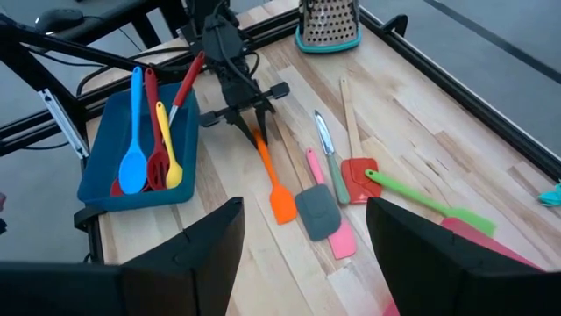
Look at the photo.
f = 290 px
Question: the camera and the surface at column 485, row 26 less than 90 cm apart?
Answer: no

Question: The surface at column 379, row 252 vs the surface at column 445, row 45: is the first one nearer the camera?
Answer: yes

Question: Could you tell me how far apart the surface at column 445, row 45 and the surface at column 46, row 168 really are (centimeters)?
Answer: 262.2

Question: Which sits closer to the camera, the surface at column 417, row 64 or the surface at column 355, row 226, in this frame?
Answer: surface at column 355, row 226

Question: how far is it the surface at column 379, row 252 to the surface at column 485, row 26
Measure in centimeters.
Answer: 246.7

Question: If I'm looking through this camera, how far away is the surface at column 396, row 82 (centimeters)?
Answer: 61.1

Question: How far away does the surface at column 46, row 168 sit from the point where this was shot (centimeters)?
Answer: 166.4

Question: What's the length of the vector from the surface at column 417, row 64 to the surface at column 396, row 82 (centimeters)?
Answer: 6.7

